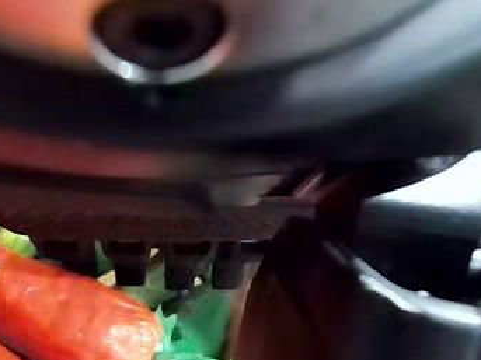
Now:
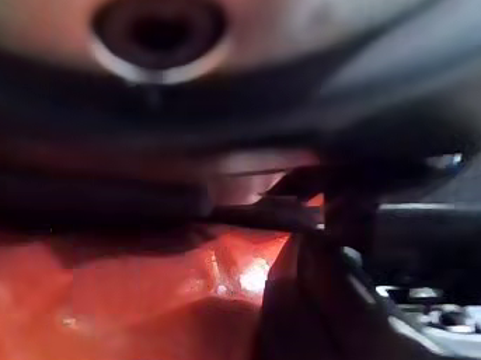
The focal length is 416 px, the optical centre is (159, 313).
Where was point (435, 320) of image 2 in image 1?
moved
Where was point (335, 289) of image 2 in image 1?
on the gripper
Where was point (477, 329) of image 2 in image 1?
moved
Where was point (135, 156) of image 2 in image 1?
on the gripper
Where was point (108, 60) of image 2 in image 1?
moved
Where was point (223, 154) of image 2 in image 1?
on the gripper
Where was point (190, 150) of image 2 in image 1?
on the gripper
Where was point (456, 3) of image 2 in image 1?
on the gripper
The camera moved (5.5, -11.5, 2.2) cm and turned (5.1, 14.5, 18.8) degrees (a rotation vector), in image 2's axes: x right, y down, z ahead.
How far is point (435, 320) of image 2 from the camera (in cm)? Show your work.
In image 1: it moved, so can't triangulate
Depth ≈ 4.9 cm
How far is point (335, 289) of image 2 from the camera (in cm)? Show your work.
In image 1: it moves with the camera, so can't triangulate
Depth ≈ 5.4 cm
